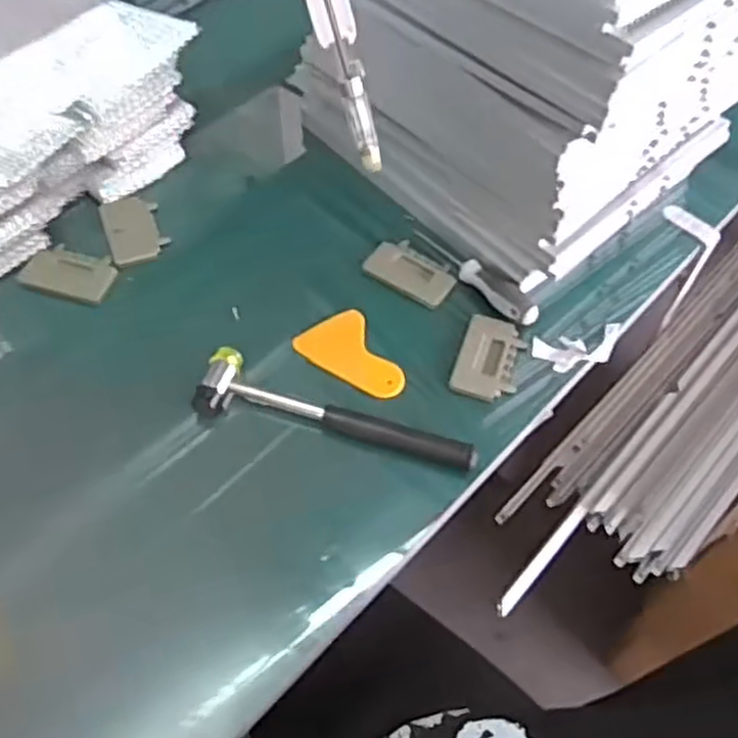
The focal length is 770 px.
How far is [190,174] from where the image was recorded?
1.091 m

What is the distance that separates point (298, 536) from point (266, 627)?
14.5 cm

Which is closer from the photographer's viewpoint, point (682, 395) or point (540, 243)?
point (540, 243)

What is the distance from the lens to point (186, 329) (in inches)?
44.97

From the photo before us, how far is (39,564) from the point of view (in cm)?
103.9

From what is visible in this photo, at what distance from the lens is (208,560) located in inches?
45.58

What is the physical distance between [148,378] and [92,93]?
0.466 meters

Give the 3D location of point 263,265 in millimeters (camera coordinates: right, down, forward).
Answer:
(-154, -151, 1118)

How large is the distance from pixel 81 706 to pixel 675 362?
905mm

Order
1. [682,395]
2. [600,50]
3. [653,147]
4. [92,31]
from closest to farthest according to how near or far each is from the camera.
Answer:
1. [600,50]
2. [653,147]
3. [92,31]
4. [682,395]

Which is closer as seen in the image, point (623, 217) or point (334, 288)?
point (623, 217)

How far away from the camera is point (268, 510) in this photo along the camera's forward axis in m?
1.181

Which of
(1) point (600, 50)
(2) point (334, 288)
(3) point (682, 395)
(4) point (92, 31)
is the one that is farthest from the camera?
(2) point (334, 288)

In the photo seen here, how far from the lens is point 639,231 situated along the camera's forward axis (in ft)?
2.725

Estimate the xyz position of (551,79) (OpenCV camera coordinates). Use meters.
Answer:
(0.127, -0.202, 0.536)

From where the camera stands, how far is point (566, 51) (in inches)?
20.03

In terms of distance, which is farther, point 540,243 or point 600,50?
point 540,243

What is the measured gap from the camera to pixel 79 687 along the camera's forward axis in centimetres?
106.0

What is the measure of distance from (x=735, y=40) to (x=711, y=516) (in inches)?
18.20

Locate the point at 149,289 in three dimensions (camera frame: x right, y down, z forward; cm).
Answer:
(-31.9, -11.5, 111.9)

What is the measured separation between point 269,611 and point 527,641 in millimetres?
457

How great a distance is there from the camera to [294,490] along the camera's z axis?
1.191 meters

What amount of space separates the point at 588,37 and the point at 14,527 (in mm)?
908
